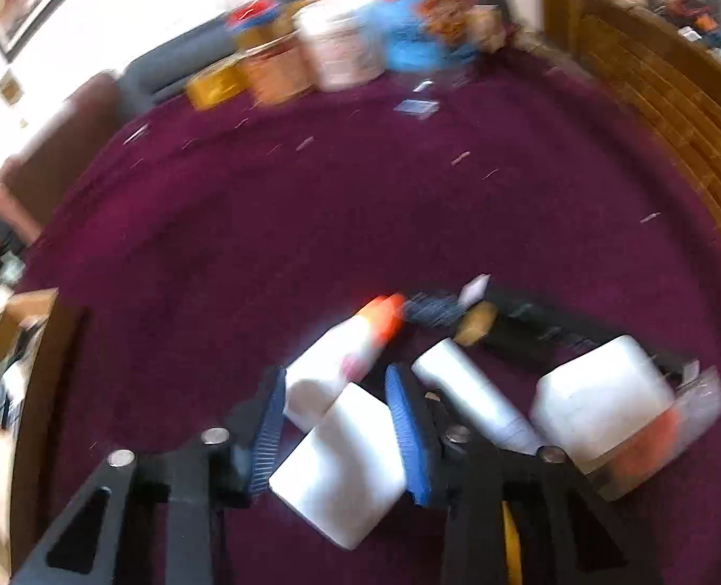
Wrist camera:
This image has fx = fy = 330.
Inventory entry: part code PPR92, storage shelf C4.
Determine whether the surface at column 112, row 148 is positioned farther from the camera than the surface at column 124, row 361. Yes or no? Yes
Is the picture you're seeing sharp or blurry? It is rather blurry, especially toward the background.
Give me the depth of the surface at column 180, row 78. 106.9 cm
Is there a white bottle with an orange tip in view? Yes, there is a white bottle with an orange tip.
Find the depth of the surface at column 424, row 17. 22.5 cm
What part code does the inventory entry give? The part code is PPR92.
Can you tell if the maroon cloth located at column 352, row 217 is closer to the camera than the small white rigid plastic block located at column 338, row 463? Yes or no? No
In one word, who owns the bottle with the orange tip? Unknown
